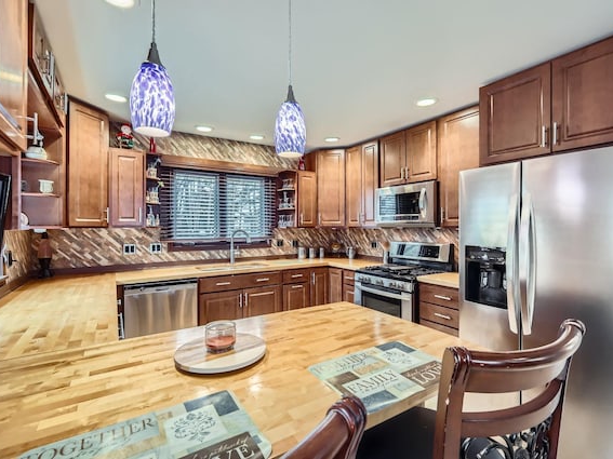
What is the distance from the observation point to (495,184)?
78.5 inches

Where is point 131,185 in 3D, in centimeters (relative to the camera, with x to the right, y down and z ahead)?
(-165, -42, 298)

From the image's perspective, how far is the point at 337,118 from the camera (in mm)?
3047

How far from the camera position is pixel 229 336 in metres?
1.17

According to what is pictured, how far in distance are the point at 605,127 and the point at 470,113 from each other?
109cm

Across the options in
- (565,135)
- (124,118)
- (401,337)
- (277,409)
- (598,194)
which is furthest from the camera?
(124,118)

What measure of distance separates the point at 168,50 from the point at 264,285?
2.39 m

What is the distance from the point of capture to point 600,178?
5.01ft

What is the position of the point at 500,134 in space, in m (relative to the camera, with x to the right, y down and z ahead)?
(1.37, -0.68, 2.17)

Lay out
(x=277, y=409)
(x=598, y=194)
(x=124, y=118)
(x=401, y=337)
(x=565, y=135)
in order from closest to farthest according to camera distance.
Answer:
(x=277, y=409)
(x=401, y=337)
(x=598, y=194)
(x=565, y=135)
(x=124, y=118)

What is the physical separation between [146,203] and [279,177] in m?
1.73

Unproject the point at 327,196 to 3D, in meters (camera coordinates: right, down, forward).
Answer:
(0.28, -0.45, 4.18)

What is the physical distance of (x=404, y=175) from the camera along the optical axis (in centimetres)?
326

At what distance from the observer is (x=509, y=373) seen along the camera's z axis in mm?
600

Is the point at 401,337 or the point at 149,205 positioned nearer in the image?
the point at 401,337

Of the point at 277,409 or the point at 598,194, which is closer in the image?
the point at 277,409

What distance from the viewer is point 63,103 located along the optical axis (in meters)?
2.34

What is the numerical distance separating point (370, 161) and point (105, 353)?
3.26 meters

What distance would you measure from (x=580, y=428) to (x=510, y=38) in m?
2.12

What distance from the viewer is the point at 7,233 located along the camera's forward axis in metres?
2.18

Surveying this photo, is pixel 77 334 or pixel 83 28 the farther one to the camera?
pixel 83 28

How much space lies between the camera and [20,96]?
4.04 ft

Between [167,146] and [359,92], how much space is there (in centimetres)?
227
